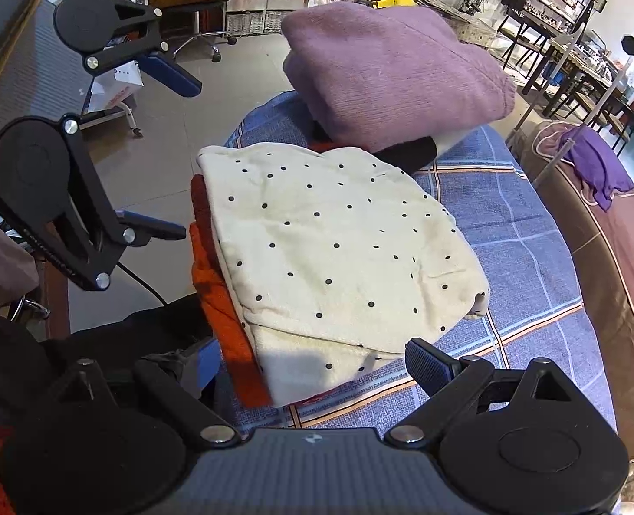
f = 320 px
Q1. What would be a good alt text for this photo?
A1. Folded clothes in cream, orange and purple rest on a blue checked cloth, with black gripper parts at the edges of the view.

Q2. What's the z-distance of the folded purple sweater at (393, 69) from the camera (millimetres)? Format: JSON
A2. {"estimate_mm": 349}

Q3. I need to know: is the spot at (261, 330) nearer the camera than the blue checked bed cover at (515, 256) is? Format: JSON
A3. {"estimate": true}

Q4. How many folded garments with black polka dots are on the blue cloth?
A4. There is one folded garment with black polka dots.

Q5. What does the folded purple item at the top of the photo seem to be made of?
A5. It seems to be made of a soft knitted fabric.

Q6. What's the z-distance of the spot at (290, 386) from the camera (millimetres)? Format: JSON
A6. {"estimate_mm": 205}

